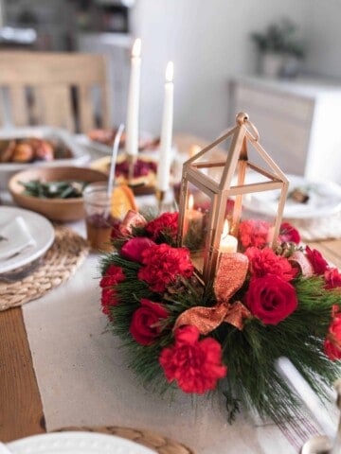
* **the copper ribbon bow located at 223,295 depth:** 807 millimetres.
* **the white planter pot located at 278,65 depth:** 2866 millimetres.
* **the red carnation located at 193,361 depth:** 737 millimetres.
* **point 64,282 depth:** 1014 millimetres.
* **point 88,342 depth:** 890 millimetres.
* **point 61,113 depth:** 2075 millimetres.
